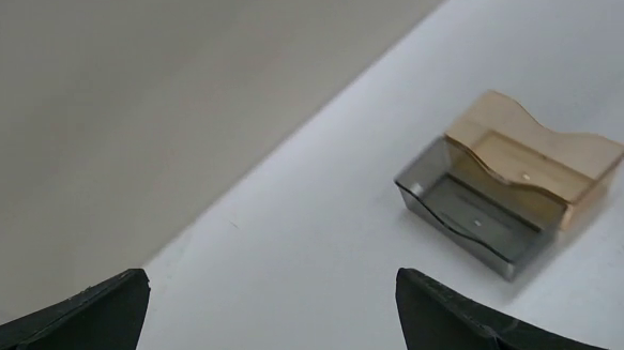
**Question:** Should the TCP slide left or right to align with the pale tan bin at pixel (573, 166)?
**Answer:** right

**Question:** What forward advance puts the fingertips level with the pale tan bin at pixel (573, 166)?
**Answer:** 0.250 metres

